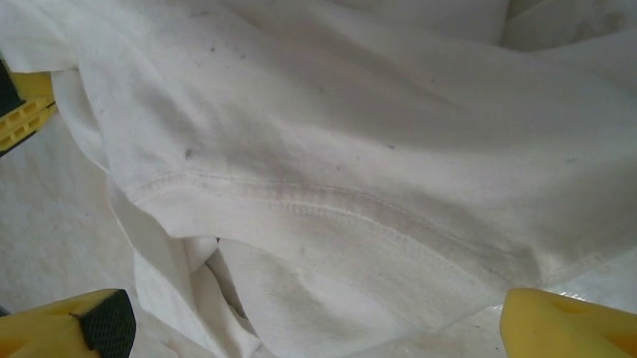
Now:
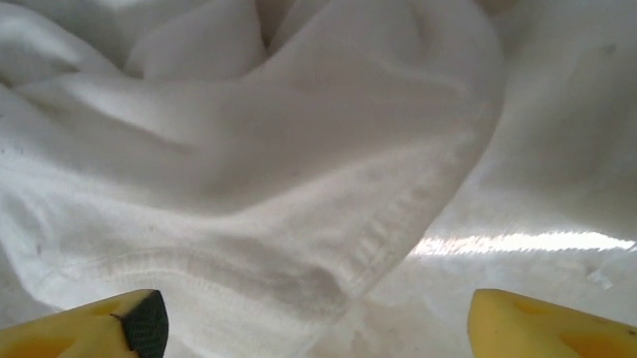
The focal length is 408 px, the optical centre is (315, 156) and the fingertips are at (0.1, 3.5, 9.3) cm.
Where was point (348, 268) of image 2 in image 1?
[558, 257]
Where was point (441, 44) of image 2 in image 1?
out of view
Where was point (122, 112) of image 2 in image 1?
[371, 44]
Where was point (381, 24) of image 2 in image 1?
out of view
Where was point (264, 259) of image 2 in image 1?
[472, 227]
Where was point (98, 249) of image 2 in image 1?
[273, 171]
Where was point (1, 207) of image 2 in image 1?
[140, 101]
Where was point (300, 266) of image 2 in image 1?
[511, 243]
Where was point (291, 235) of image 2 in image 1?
[510, 213]
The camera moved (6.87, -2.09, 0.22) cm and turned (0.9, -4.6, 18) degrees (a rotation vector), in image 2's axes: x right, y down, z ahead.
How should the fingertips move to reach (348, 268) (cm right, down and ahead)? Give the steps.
Same point in image 1: (558, 257)
Lens distortion: small
Without the rotation = (558, 257) rotated by (-0.9, 4.6, -18) degrees = (627, 179)
Parallax in x = 627 − 348 = 279 px
Pixels from centre = 627 − 315 = 312 px
Depth = (focal length × move right − pixels from centre × move ahead) ÷ parallax = (408 × 6.87 − 312 × 0.22) ÷ 279 = (2802.96 − 68.64) ÷ 279 = 2734.32 ÷ 279 = 9.8 cm
Right of the camera = (x − centre x) × depth ÷ focal length = (348 − 315) × 9.8 ÷ 408 = 0.8 cm
Down from the camera = (y − centre y) × depth ÷ focal length = (268 − 156) × 9.8 ÷ 408 = 2.7 cm
Offset = (right, down, depth) − fingertips = (0.8, 2.7, 9.8) − (0.1, 3.5, 9.3) = (0.7, -0.8, 0.5) cm
Is that point where the fingertips would close? maybe
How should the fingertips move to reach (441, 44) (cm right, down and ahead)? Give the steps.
Same point in image 1: out of view, so can't triangulate
Estimated depth ≈ 9.4 cm
Right of the camera = (x − centre x) × depth ÷ focal length = (441 − 315) × 9.4 ÷ 408 = 2.9 cm
Down from the camera = (y − centre y) × depth ÷ focal length = (44 − 156) × 9.4 ÷ 408 = -2.6 cm
Offset = (right, down, depth) − fingertips = (2.9, -2.6, 9.4) − (0.1, 3.5, 9.3) = (2.8, -6.1, 0.1) cm
Is that point where the fingertips would close? no
